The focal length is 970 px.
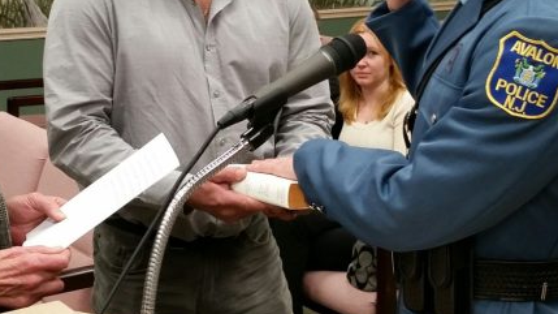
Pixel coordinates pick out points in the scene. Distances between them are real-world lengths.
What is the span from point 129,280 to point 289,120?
467mm

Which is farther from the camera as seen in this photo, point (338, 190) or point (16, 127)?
point (16, 127)

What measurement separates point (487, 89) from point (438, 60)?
193 mm

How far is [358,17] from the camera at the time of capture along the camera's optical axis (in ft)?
25.1

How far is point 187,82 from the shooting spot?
1.89 metres

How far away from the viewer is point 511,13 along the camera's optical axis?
1320 mm

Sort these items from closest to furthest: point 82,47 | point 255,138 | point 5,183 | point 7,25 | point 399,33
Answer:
1. point 255,138
2. point 399,33
3. point 82,47
4. point 5,183
5. point 7,25

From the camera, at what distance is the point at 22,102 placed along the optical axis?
4803 mm

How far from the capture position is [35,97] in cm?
480

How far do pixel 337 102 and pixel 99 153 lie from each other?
227 cm

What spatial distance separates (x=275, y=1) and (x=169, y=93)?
312mm

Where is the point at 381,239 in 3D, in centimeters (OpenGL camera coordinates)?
(14, -11, -133)

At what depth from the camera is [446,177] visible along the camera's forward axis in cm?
125

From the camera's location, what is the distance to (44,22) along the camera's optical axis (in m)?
6.17

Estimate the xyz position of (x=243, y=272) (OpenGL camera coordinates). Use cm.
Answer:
(-7, -23, -195)

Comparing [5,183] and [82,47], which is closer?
[82,47]

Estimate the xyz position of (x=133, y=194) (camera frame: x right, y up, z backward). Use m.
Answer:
(-0.19, -0.05, -1.29)

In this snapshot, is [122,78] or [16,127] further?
[16,127]

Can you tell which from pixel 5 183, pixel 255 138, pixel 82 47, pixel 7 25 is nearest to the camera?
pixel 255 138

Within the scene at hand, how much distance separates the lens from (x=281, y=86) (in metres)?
1.15

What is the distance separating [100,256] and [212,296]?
0.89 feet

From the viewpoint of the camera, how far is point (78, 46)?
186 centimetres

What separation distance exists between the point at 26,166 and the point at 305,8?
49.5 inches
